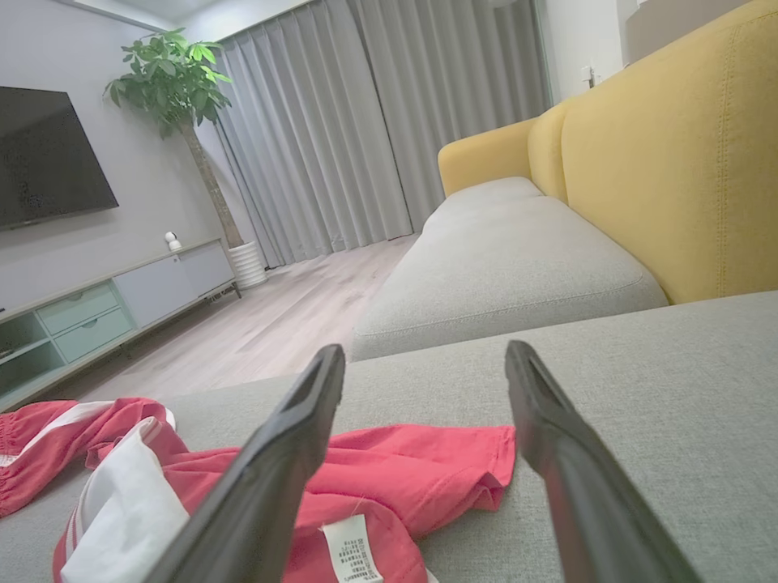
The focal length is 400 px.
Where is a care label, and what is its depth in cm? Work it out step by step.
Pixel: (352, 551)
Edge pixels: (331, 560), (369, 548)
Apparent size = √((369 − 331)² + (560 − 548)²) = 40 px
True size ≈ 2.1 cm
Depth = focal length × true size ÷ apparent size = 400 × 2.1 ÷ 40 = 21.0 cm
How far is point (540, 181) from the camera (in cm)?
204.0
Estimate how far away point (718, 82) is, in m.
0.469
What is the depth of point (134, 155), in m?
2.877
